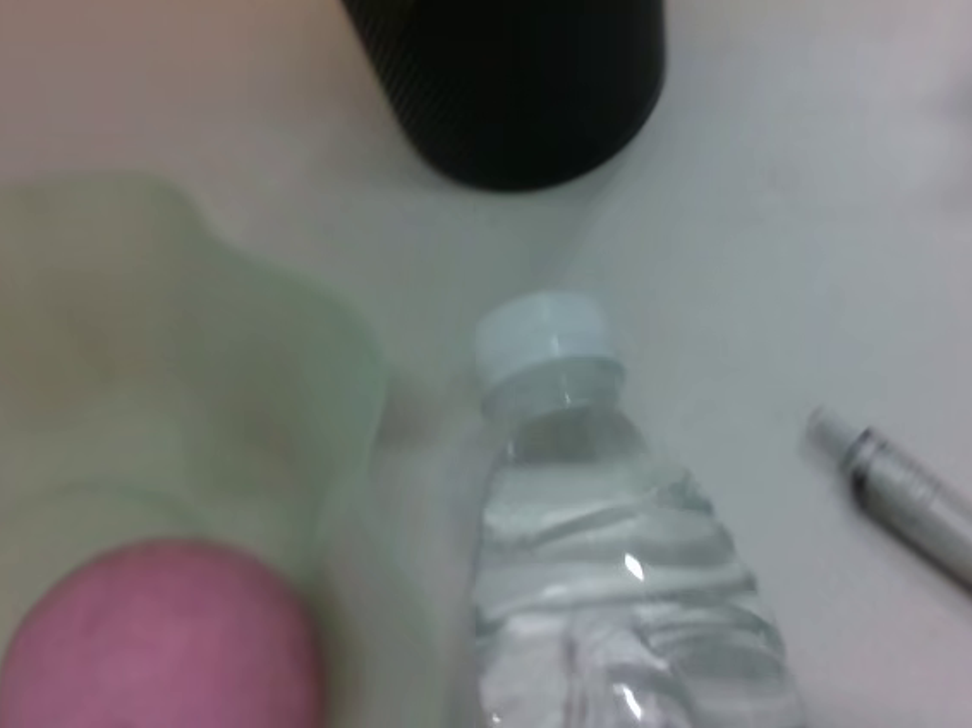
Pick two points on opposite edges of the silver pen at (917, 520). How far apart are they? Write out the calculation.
Actual span ≈ 1.6 cm
Edges: (901, 542), (947, 483)
Span in the image = sqrt((947 - 901)^2 + (542 - 483)^2) = 75 px
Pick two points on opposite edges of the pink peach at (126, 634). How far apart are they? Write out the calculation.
Actual span ≈ 6.1 cm
Edges: (16, 634), (313, 634)
Span in the image = 313 - 16 = 297 px
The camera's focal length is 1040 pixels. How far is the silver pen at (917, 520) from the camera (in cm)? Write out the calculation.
Depth = focal length * actual span / span in the image = 1040 * 1.6 / 75 = 22.2 cm
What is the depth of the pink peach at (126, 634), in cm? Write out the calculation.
Depth = focal length * actual span / span in the image = 1040 * 6.1 / 297 = 21.4 cm
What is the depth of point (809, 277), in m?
0.263
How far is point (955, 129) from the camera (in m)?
0.268
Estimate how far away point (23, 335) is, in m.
0.274
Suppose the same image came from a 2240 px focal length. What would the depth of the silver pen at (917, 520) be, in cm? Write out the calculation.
Depth = focal length * actual span / span in the image = 2240 * 1.6 / 75 = 47.8 cm
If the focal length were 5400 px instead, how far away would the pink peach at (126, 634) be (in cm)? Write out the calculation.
Depth = focal length * actual span / span in the image = 5400 * 6.1 / 297 = 110.9 cm
